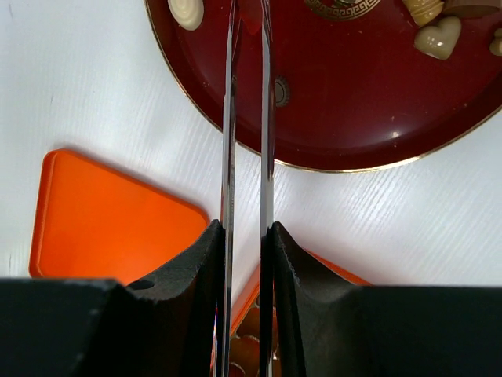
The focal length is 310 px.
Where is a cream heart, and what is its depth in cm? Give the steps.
Pixel: (439, 38)
Opposite edges: (423, 28), (456, 42)
Apparent span = √((456 - 423)² + (42 - 28)²) = 36 px
Physical span ≈ 2.5 cm
Distance = focal length × physical span / apparent span = 310 × 2.5 / 36 = 21.5 cm
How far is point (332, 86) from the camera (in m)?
0.25
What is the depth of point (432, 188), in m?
0.27
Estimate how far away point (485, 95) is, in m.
0.23
